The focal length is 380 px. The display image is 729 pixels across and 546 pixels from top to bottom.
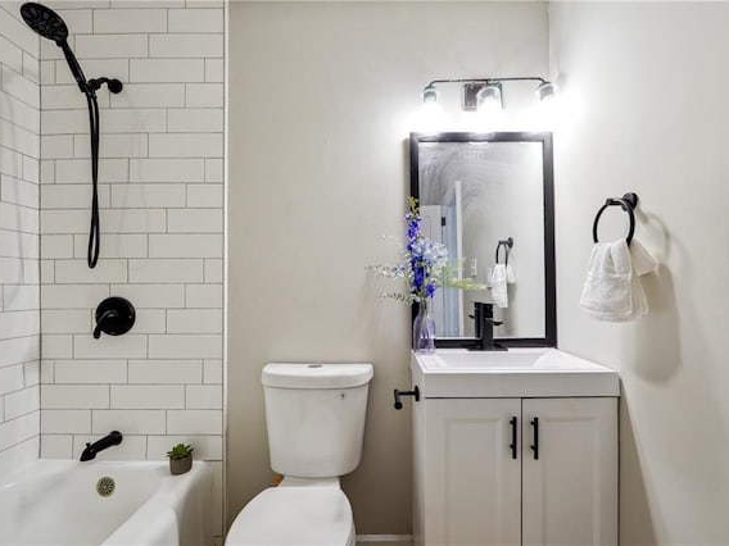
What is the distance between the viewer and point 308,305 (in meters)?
1.70

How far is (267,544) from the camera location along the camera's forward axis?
1119 millimetres

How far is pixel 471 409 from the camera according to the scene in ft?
3.95

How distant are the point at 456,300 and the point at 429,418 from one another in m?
0.60

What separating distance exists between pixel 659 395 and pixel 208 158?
5.85ft

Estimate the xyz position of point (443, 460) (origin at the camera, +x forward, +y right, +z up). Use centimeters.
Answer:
(120, 25, -59)

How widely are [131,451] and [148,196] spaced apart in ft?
3.47

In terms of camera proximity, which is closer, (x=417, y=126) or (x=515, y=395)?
(x=515, y=395)

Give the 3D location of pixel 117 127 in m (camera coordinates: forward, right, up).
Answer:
(1.63, -1.03, 0.61)

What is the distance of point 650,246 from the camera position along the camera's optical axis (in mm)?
1053

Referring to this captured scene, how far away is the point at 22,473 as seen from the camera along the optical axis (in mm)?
1501

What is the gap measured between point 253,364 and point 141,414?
0.48 m

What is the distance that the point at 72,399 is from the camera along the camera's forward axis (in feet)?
5.32

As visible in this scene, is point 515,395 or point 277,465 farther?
point 277,465

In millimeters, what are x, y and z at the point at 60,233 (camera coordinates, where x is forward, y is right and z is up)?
(1626, -1258, 163)

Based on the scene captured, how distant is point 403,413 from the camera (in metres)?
1.69

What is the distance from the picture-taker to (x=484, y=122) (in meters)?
1.68

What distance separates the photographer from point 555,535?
1.19m

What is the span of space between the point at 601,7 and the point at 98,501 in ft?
8.45

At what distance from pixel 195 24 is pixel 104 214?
34.8 inches

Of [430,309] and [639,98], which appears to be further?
[430,309]
